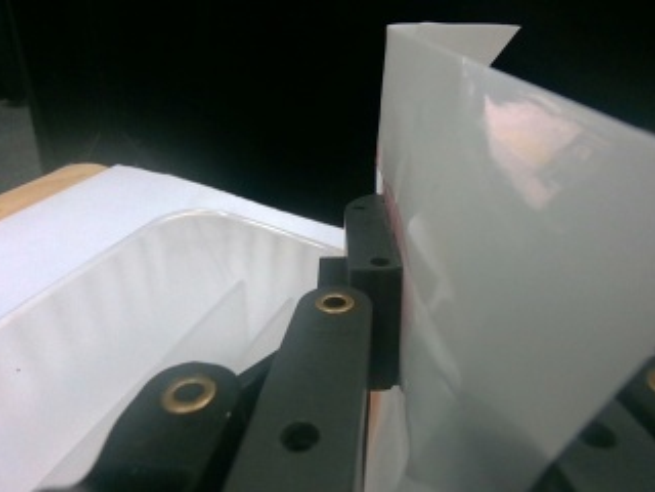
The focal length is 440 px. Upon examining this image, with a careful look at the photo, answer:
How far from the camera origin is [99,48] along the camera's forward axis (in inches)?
44.52

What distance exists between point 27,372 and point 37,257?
0.189 m

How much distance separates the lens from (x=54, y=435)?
0.175 meters

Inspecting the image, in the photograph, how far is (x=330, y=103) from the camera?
85.9 centimetres

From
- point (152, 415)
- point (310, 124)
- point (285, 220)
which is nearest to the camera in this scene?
point (152, 415)

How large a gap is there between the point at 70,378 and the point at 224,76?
2.950ft

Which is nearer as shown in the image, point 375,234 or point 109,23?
point 375,234

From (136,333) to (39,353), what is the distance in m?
0.044

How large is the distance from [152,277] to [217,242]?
36mm

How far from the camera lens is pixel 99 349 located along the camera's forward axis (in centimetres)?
19.3

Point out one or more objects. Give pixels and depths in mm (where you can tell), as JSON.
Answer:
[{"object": "translucent pouch", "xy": [555, 255]}, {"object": "empty ribbed container", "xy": [76, 298], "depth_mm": 182}]

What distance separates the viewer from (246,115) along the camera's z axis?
3.221ft

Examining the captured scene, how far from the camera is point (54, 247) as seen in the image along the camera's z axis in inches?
13.10

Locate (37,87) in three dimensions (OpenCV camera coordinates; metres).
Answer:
(-0.824, -0.454, 1.307)

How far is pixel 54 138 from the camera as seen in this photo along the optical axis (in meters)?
1.405

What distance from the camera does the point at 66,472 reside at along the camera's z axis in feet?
0.529

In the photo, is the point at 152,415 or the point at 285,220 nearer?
the point at 152,415

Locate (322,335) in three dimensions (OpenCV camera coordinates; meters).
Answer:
(-0.001, 0.014, 0.069)
